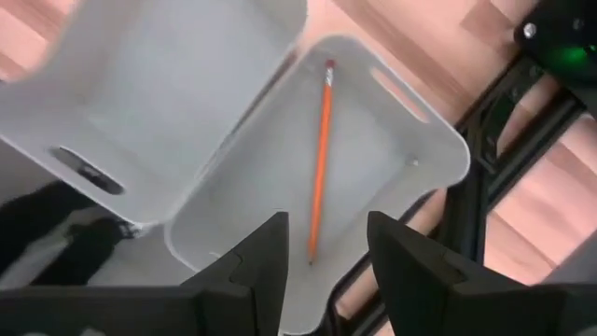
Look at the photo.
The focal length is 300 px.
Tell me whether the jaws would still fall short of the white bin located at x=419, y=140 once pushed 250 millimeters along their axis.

No

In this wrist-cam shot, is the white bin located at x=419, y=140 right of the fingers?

Yes

